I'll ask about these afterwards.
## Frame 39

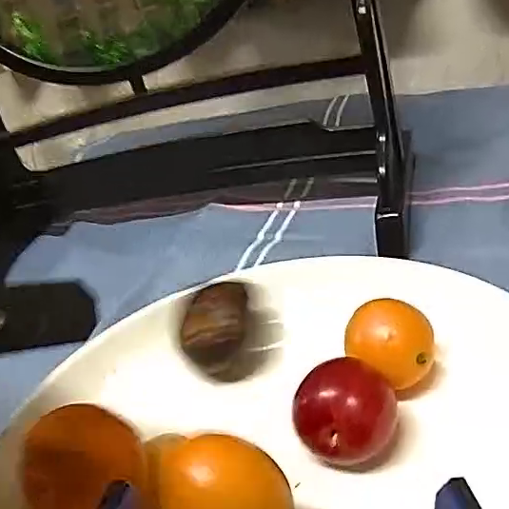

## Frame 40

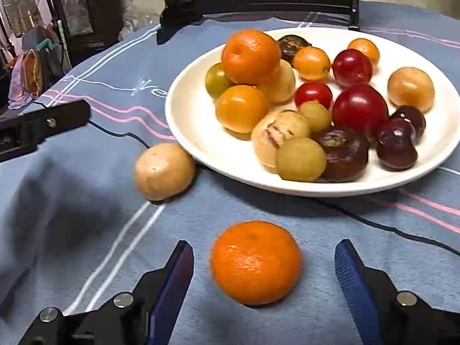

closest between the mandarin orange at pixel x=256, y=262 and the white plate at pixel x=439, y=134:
mandarin orange
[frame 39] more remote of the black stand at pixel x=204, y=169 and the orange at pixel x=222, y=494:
black stand
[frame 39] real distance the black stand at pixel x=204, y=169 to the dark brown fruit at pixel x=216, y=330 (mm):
196
